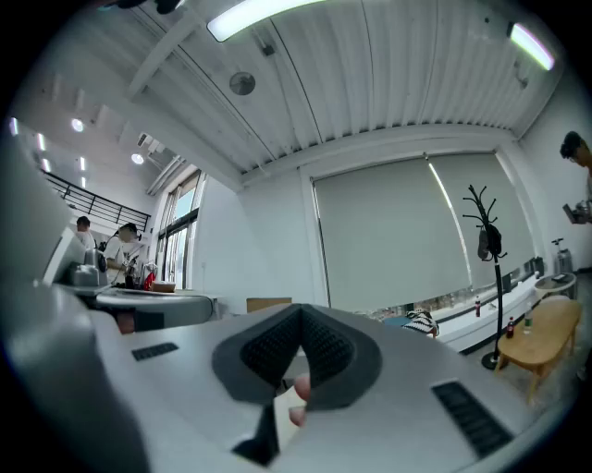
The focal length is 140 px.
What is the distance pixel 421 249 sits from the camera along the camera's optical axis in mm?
1207

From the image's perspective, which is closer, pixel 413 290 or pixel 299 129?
pixel 413 290

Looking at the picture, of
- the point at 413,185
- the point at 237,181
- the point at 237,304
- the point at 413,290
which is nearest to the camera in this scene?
the point at 413,290

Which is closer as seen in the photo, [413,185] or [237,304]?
[413,185]

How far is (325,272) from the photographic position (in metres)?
1.53

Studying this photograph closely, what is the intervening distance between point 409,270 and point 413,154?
1.45m

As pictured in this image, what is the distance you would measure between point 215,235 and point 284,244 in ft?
4.30

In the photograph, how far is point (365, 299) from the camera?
1.32m

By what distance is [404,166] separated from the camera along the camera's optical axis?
1.44 metres

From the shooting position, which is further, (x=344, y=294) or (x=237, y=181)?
(x=237, y=181)

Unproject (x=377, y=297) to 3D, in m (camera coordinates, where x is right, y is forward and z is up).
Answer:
(0.808, 1.286, -0.628)

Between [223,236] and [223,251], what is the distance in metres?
0.25

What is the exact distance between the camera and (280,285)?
1.50 meters

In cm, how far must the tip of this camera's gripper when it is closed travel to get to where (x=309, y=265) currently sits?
136.5

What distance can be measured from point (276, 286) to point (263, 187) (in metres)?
1.38

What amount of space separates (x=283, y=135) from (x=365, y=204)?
1.31 meters

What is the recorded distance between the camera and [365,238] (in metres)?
1.46

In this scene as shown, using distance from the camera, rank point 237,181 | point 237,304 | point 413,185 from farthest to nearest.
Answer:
point 237,181
point 237,304
point 413,185

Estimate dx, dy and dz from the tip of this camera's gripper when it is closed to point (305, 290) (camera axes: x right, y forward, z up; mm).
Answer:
(62, 1287, -504)

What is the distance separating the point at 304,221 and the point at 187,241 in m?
3.25

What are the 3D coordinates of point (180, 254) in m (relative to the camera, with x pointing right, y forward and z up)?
(-3.160, 3.025, -0.466)

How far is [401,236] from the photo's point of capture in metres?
1.32

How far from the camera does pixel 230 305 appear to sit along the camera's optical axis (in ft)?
5.49

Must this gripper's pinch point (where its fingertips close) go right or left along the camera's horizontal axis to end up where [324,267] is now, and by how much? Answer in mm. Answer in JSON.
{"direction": "right", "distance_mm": 272}

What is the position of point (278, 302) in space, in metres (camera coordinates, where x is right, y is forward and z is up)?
(-0.234, 1.435, -0.718)

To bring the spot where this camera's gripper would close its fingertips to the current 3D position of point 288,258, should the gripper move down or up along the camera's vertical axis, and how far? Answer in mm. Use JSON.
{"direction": "down", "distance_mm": 186}

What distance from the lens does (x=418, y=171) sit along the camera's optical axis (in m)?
1.35
